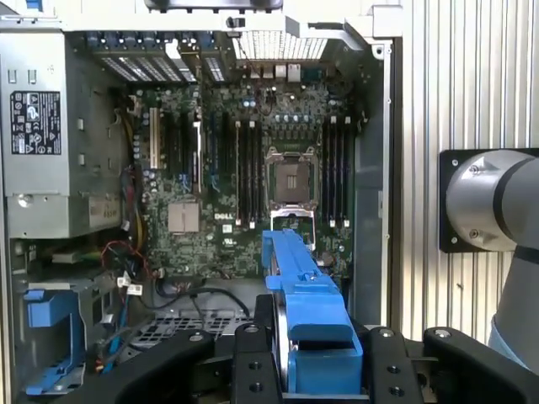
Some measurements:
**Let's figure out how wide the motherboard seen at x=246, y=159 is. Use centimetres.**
about 30.5 cm

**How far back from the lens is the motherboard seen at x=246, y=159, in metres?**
about 0.488 m

